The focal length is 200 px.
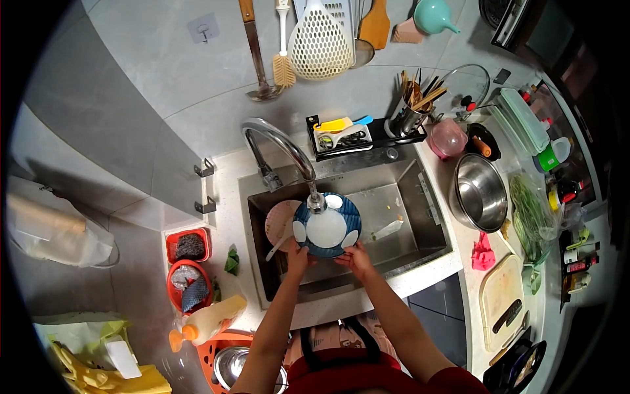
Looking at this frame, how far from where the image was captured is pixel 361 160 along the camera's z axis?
696 mm

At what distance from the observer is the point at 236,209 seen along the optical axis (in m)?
0.647

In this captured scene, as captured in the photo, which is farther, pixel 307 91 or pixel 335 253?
pixel 335 253

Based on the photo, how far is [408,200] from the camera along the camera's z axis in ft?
2.890

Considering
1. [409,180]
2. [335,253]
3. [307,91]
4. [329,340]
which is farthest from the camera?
[409,180]

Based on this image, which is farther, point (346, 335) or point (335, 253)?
point (335, 253)

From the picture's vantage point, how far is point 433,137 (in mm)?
667

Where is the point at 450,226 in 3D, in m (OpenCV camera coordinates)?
(0.504, 0.103, 0.622)

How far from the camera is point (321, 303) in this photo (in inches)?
21.49

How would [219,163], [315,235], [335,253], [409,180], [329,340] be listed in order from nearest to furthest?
[329,340] < [335,253] < [315,235] < [219,163] < [409,180]

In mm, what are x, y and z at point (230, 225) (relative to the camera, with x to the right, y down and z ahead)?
(-282, 89, 629)

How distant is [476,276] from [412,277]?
0.307 m

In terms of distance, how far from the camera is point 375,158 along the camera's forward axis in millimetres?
696

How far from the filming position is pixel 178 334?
24.8 cm

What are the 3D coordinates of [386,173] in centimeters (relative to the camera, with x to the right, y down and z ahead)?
(32.7, -11.4, 87.7)

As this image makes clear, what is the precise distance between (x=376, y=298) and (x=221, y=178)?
0.636 m

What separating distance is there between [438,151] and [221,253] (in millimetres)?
877

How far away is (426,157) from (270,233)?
0.677 m

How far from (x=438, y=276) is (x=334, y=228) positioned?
407mm

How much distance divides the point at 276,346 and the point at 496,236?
0.922 m

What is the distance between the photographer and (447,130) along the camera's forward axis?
0.647 m

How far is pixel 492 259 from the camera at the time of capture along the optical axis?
0.521 meters

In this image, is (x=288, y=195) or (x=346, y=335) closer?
(x=346, y=335)
